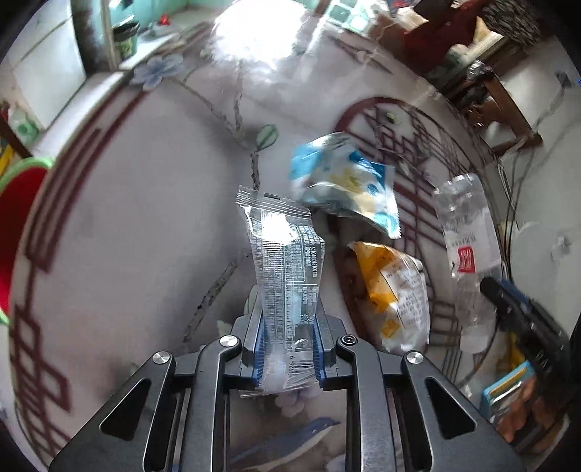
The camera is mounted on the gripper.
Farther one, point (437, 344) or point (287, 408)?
Point (437, 344).
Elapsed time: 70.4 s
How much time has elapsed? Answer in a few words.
70.4 seconds
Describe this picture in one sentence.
A black gripper reaches over a decorated tabletop with several shiny wrappers and a clear bottle lying on it.
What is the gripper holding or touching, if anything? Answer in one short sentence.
A shiny silvery wrapper is between its fingers.
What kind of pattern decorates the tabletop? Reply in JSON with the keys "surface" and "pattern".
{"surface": "tabletop", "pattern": "flowers and branches with dark lattice-like bands"}
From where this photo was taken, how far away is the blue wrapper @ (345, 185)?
Its depth is about 166 millimeters.
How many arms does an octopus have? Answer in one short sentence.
An octopus has eight arms.
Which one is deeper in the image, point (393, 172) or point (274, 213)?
Point (393, 172).
